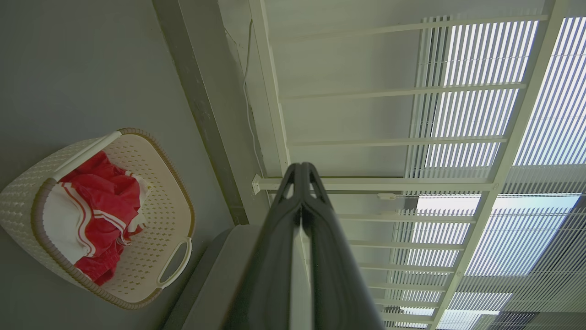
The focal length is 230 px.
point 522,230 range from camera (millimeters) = 1045
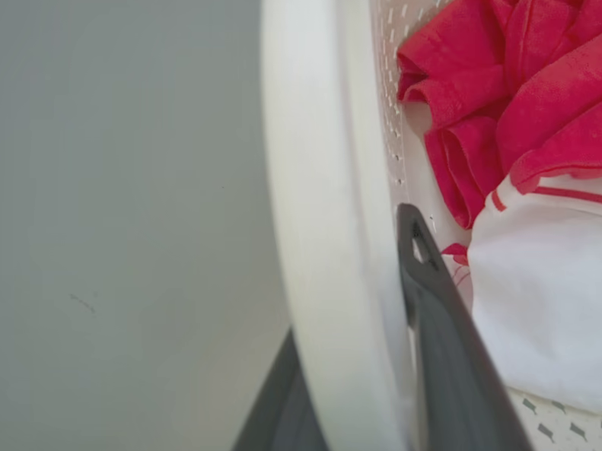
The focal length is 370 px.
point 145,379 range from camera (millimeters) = 235
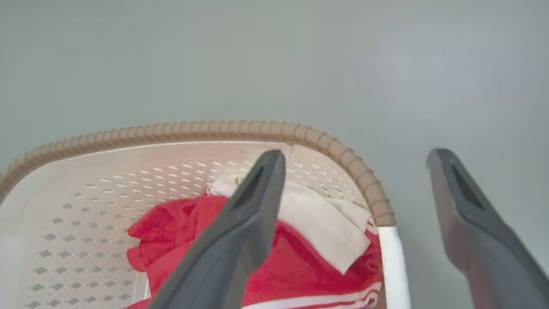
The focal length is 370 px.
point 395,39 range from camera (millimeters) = 339
